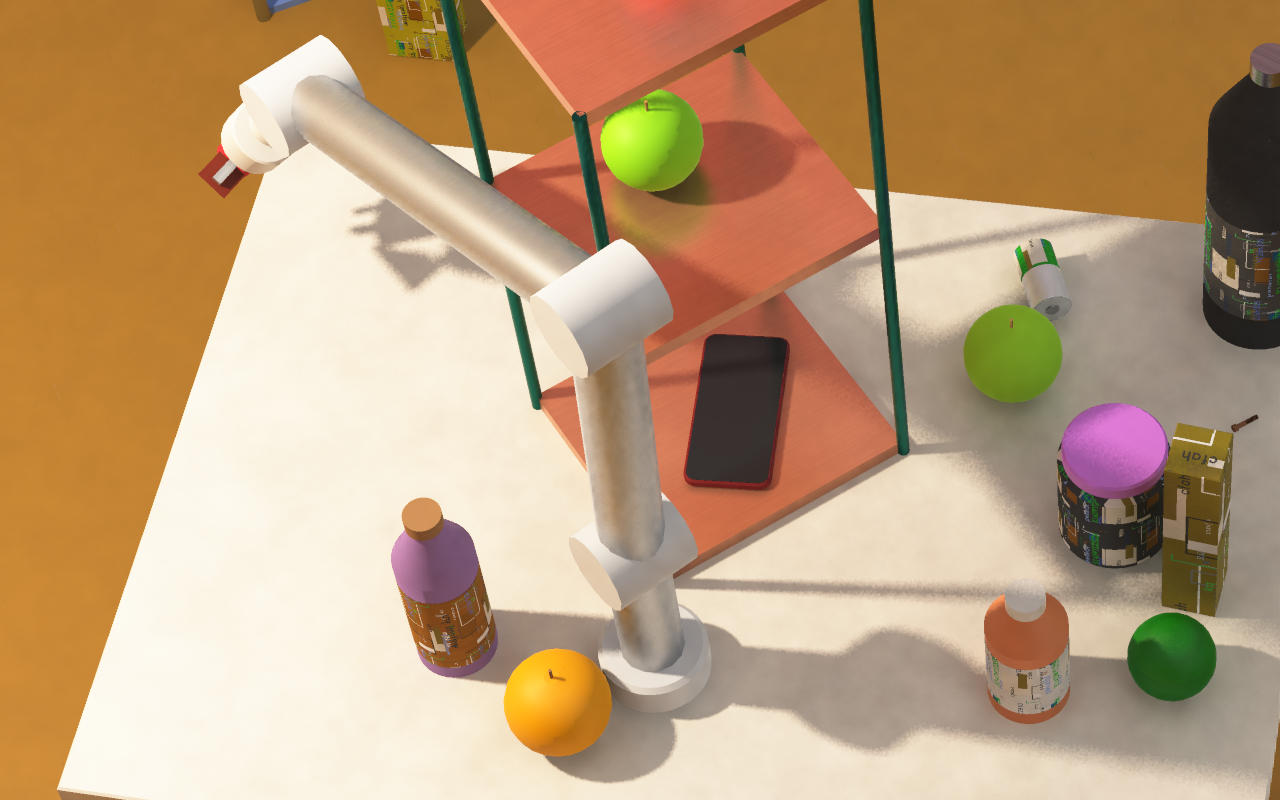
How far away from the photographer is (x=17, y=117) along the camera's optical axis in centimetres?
413.0

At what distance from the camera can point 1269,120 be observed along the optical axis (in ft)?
9.09

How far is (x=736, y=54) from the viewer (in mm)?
2824

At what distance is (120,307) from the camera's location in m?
3.96

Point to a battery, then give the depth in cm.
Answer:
(1042, 278), 300.1 cm

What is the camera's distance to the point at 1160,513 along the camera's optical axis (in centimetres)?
283.3

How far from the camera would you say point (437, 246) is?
312.7 cm

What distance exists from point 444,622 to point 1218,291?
2.200 ft

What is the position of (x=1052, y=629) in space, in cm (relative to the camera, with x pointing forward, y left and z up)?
(272.9, -30.3, -16.9)

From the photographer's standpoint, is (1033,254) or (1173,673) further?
(1033,254)

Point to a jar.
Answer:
(1112,485)

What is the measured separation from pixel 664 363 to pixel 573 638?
10.18 inches

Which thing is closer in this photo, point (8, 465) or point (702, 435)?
point (702, 435)

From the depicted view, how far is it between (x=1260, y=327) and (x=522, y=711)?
2.205 ft

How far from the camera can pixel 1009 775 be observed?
2784 millimetres

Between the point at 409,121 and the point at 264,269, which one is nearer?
the point at 264,269

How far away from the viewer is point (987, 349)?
2.93m

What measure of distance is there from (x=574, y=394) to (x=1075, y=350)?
406 millimetres

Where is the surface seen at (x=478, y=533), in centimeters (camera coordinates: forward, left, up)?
(295.8, 12.9, -10.6)
